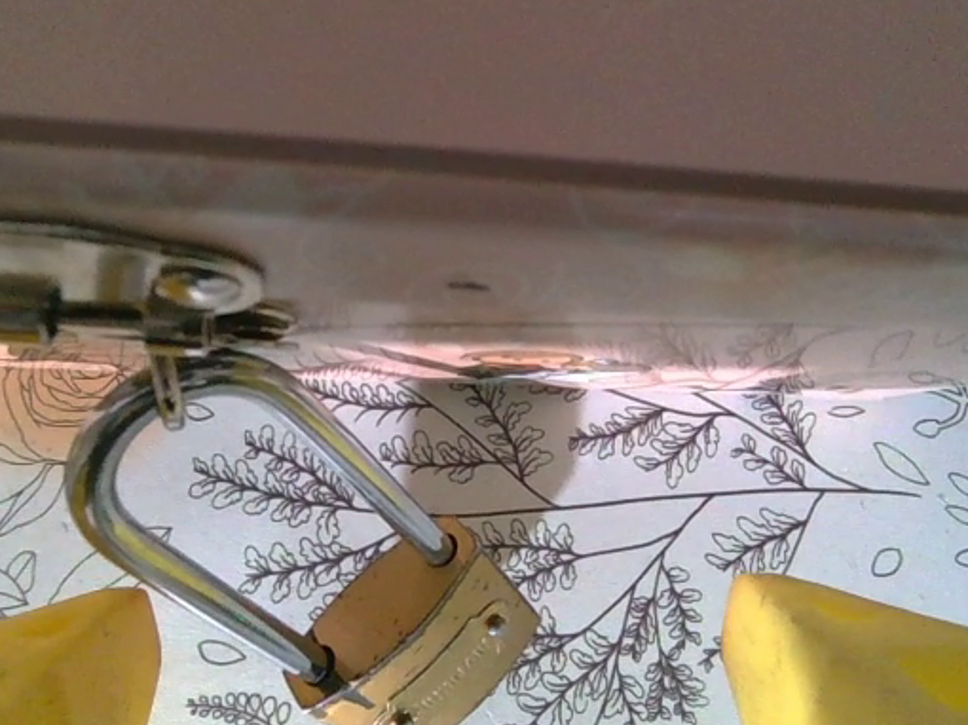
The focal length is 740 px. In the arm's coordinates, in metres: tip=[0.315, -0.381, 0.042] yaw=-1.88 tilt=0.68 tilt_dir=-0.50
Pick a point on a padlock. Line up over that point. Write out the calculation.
Padlock: at (416, 638)
Spot straight below the gripper: (440, 619)
Offset right in the image ~ -0.004 m
Offset up in the image ~ -0.001 m
Image right, in the arm's axes = (cos(yaw), sin(yaw)) = (cos(-1.88), sin(-1.88)) = (-0.304, -0.953)
Image up, in the arm's axes = (-sin(yaw), cos(yaw)) = (0.953, -0.304)
Move = offset right * image right + offset up * image up = -0.004 * (-0.304, -0.953) + (-0.001) * (0.953, -0.304) = (0.000, 0.004) m
Goal = tip + move = (0.315, -0.381) + (0.000, 0.004) = (0.315, -0.377) m
Length of the move = sqrt(0.000**2 + 0.004**2) = 0.004 m
Lined up already (within 0.02 m)? 0.004 < 0.02, so yes
